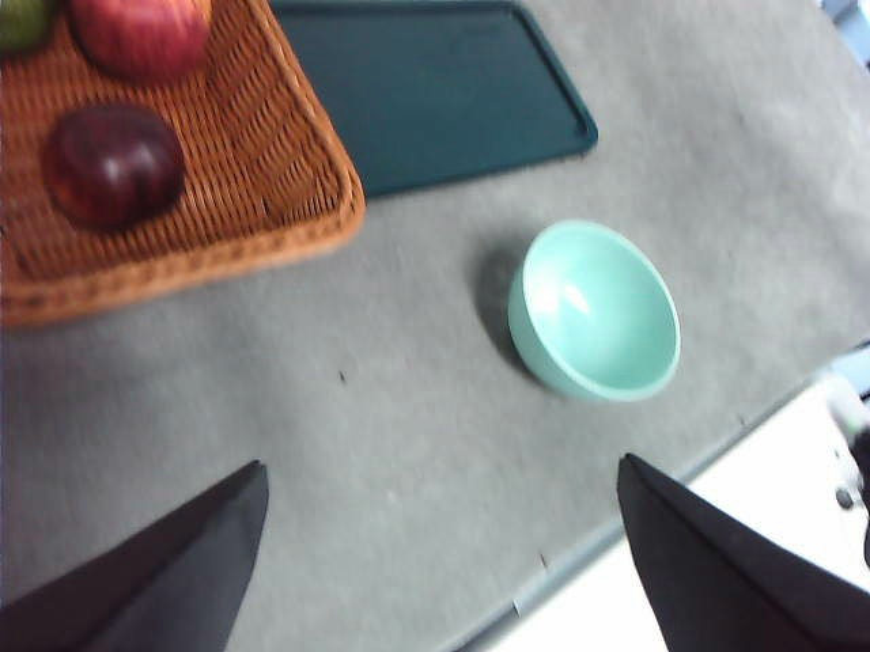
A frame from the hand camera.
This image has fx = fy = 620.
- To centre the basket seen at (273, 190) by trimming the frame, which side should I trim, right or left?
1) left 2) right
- 2) right
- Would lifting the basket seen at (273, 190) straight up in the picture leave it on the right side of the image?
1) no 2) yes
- 1) no
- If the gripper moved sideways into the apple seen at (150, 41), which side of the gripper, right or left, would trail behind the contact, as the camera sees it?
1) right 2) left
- 1) right
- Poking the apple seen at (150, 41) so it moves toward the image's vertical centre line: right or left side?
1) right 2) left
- 2) left
